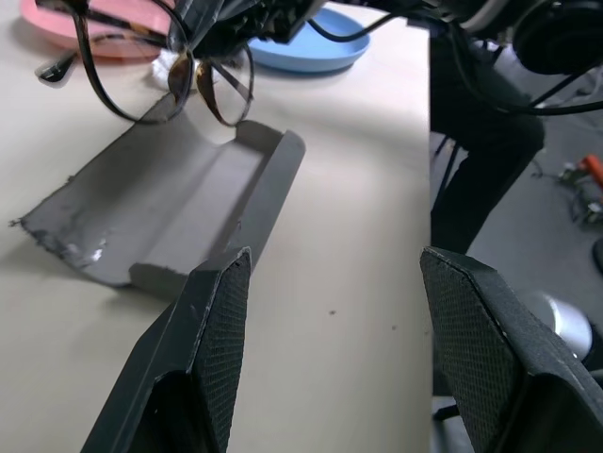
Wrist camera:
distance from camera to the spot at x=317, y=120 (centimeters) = 36.5
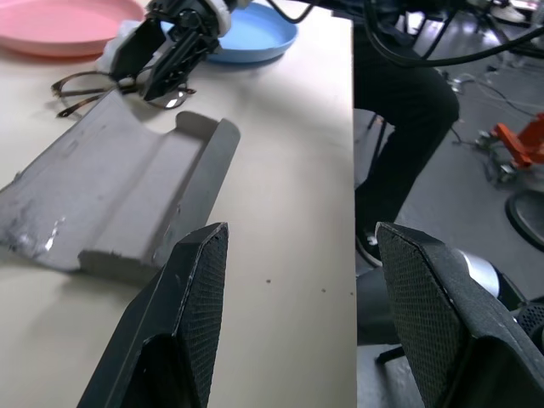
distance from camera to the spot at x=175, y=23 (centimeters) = 30.8
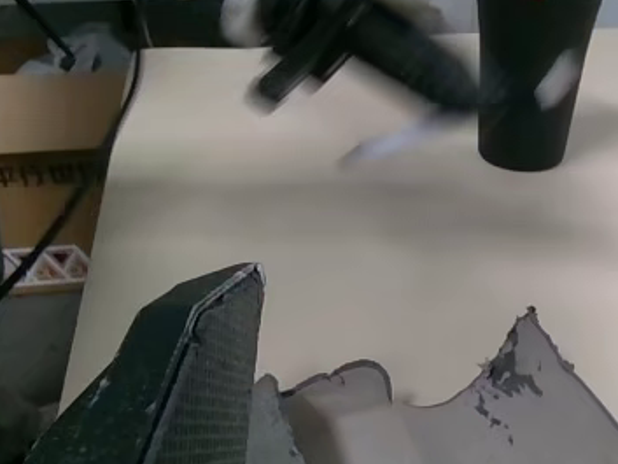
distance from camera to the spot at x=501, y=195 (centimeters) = 42.5
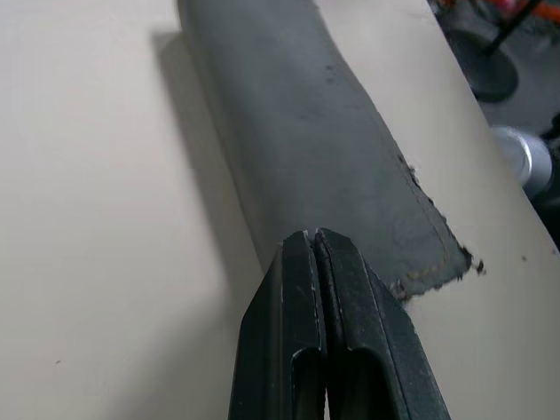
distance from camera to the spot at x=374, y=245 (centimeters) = 10.0
